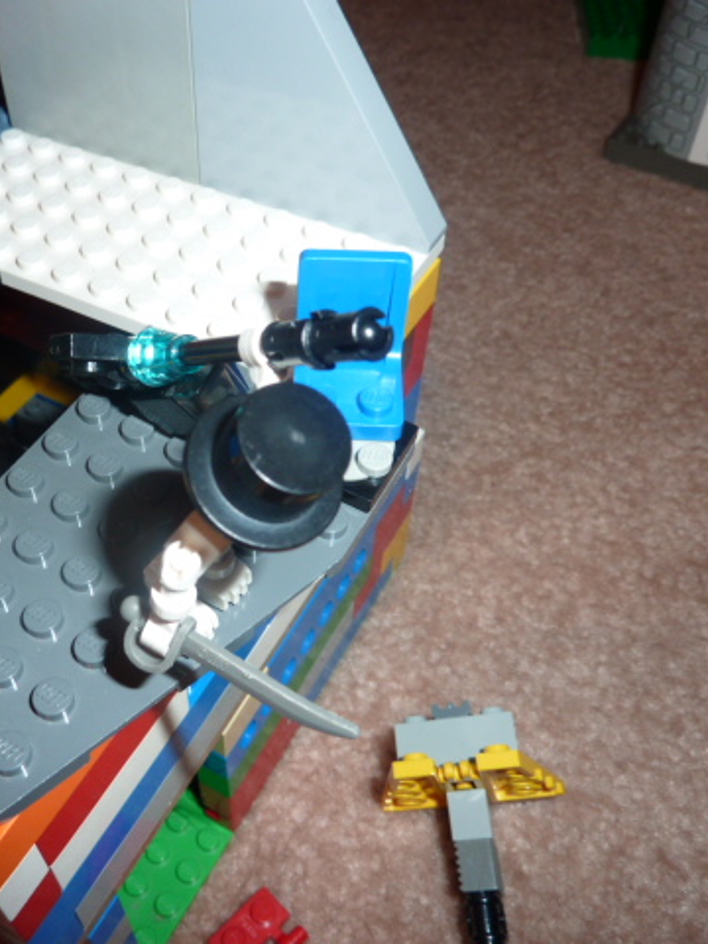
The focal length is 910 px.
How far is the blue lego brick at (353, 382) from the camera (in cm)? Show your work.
Endpoints: (363, 250), (355, 440)
Physical size: about 2.8 cm
Size in pixels = sqrt((363 - 355)^2 + (440 - 250)^2) = 190 px
Depth = focal length * physical size / size in pixels = 910 * 2.8 / 190 = 13.4 cm
